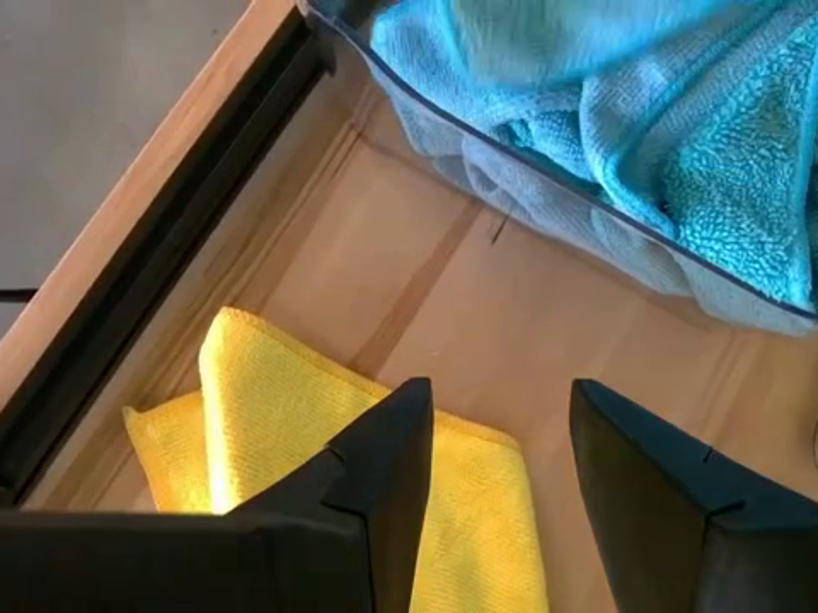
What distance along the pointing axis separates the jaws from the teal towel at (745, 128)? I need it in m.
0.083 metres

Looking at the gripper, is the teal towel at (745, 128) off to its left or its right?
Right

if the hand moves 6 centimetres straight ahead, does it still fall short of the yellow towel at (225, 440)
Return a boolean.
True

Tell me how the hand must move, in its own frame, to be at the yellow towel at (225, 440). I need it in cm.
9.9 centimetres left, 6.1 centimetres down and 8.2 centimetres forward

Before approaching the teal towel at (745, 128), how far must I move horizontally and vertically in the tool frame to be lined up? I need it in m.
0.078 metres right and 0.051 metres up

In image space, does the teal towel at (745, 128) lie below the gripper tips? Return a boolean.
False

